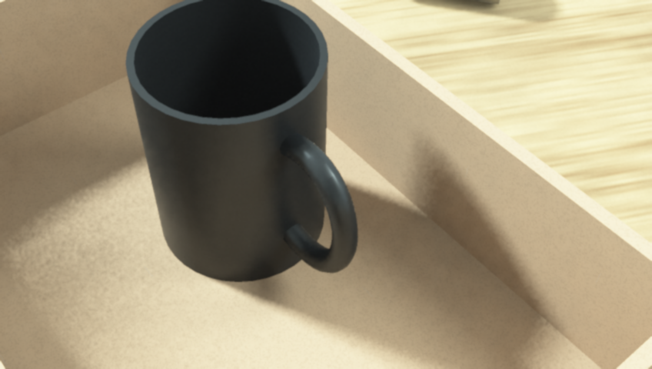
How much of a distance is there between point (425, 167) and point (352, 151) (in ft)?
0.181

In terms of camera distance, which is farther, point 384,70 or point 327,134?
point 327,134

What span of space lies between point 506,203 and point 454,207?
0.035 metres

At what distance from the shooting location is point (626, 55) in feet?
1.519

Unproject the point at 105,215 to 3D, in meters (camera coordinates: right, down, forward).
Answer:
(-0.102, 0.014, 0.377)

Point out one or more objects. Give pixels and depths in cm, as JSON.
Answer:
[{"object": "mug", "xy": [242, 164], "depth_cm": 29.7}]

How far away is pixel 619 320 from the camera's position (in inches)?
12.03

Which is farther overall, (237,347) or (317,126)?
(237,347)

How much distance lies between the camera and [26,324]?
339 millimetres

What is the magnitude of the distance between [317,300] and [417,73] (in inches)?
4.14

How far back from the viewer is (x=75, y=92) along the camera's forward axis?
424mm

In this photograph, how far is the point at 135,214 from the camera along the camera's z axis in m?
0.378

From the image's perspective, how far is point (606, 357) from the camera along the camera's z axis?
32.4 cm

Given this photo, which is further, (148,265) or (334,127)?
(334,127)

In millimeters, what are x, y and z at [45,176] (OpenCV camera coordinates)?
(-135, -4, 392)

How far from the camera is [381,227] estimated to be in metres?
0.375

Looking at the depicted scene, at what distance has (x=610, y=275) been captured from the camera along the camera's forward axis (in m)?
0.297

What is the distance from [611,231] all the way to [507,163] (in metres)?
0.048
